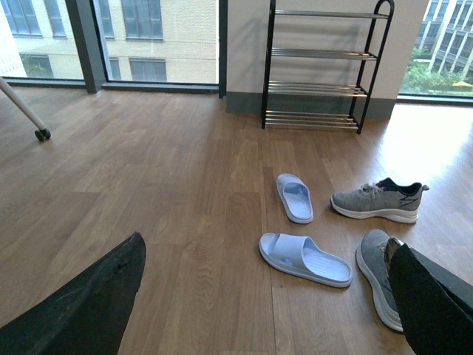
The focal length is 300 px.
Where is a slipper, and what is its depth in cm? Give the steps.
Location: (293, 254)
Edge pixels: (259, 243), (351, 271)
Apparent size = sqrt((351 - 259)^2 + (271 - 243)^2) = 96 px
Physical size: about 23.1 cm
Distance from the camera = focal length * physical size / apparent size = 300 * 23.1 / 96 = 72.2 cm
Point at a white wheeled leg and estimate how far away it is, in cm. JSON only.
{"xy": [43, 134], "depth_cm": 134.2}
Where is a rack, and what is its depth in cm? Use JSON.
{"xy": [271, 117], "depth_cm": 159.6}
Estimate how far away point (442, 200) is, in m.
0.97
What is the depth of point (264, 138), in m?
1.37
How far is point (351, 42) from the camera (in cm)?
137.4
